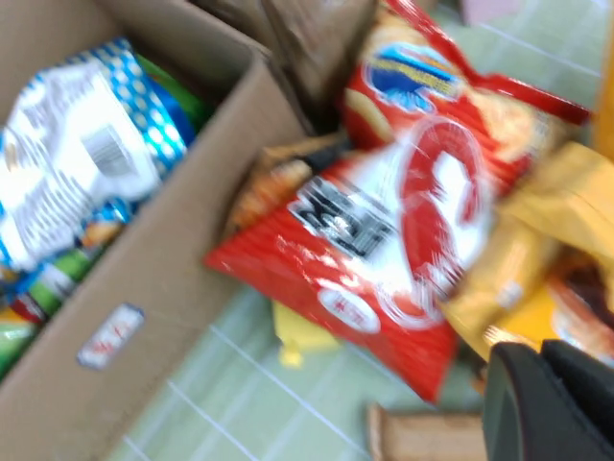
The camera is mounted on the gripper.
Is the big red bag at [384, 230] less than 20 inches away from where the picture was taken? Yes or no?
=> yes
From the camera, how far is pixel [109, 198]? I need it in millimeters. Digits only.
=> 336
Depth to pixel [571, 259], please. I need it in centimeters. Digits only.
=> 28.7
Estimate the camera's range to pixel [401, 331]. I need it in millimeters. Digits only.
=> 298
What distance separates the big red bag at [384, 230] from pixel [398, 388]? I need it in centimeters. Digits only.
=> 12.5
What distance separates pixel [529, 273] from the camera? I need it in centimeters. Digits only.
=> 28.8
